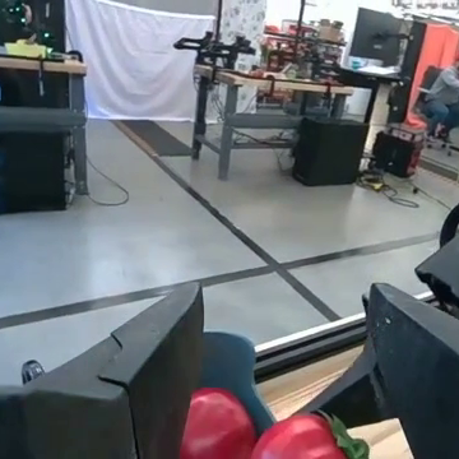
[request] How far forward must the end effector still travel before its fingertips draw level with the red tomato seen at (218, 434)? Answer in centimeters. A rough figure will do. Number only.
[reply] 10
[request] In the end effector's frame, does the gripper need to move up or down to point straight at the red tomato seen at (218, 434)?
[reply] down
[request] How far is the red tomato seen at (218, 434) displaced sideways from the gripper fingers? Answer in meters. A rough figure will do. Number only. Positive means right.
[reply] -0.03
